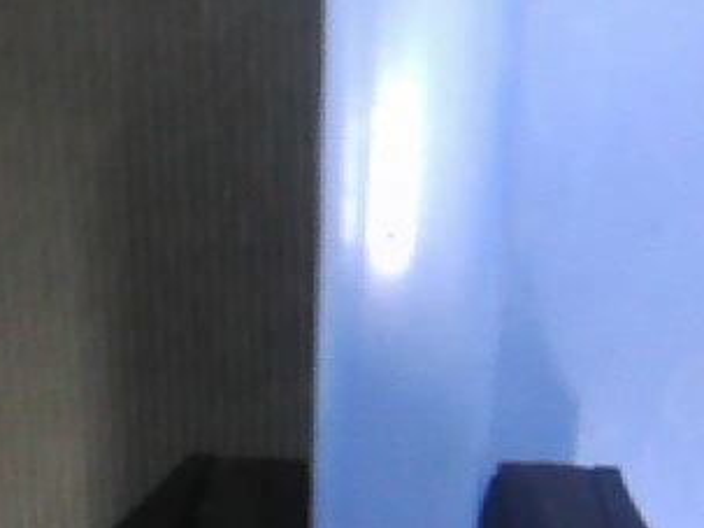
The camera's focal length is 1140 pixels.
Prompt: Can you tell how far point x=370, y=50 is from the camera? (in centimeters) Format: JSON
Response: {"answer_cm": 9.2}

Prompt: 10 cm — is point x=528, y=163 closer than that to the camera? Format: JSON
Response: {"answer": false}

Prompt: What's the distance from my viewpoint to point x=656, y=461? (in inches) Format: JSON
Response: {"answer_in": 5.8}

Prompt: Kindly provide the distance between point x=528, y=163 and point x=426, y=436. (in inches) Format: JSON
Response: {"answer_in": 2.3}

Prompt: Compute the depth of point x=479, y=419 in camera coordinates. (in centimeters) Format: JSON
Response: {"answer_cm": 9.4}

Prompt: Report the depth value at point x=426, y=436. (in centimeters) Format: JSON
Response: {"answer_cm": 9.3}

